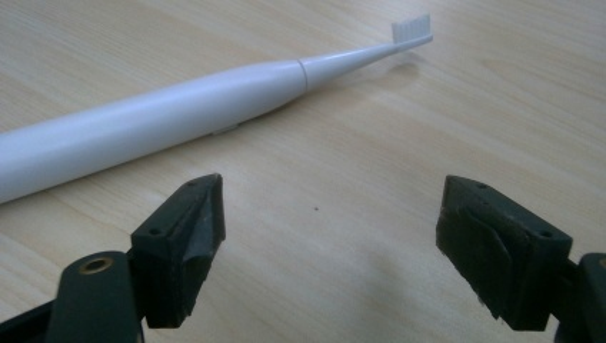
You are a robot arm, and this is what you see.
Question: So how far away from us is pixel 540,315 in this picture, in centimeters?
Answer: 6.7 cm

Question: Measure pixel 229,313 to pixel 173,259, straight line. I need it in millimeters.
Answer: 64 mm

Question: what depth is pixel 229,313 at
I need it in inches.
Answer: 4.6 in

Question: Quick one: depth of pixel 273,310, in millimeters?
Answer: 118 mm

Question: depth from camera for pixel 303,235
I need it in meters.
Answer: 0.133 m

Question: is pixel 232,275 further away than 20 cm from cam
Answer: No

